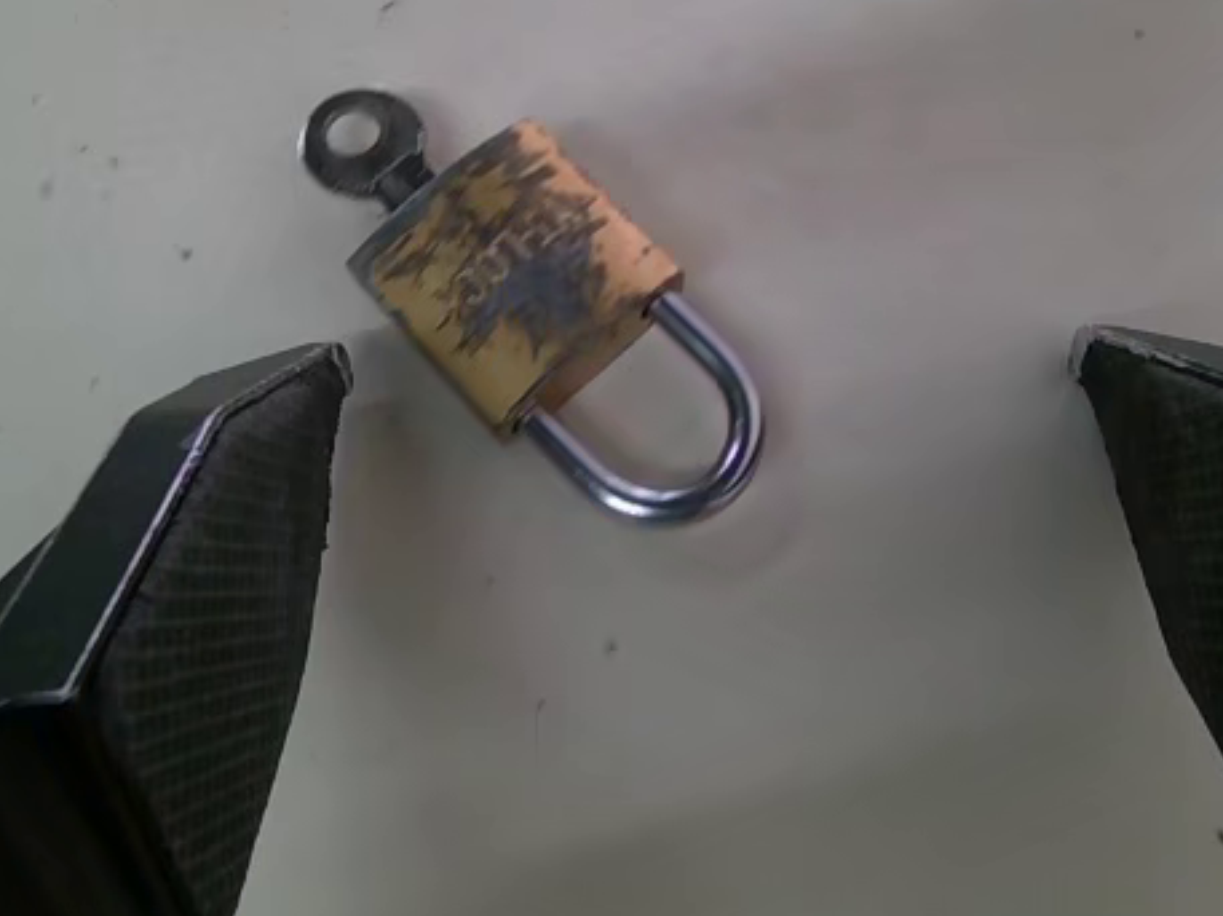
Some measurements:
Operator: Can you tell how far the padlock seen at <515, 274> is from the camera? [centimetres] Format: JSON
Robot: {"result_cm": 9.7}
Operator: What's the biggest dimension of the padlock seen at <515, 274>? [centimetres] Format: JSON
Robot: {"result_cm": 5.9}
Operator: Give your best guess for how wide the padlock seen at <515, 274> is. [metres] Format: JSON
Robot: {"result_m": 0.022}
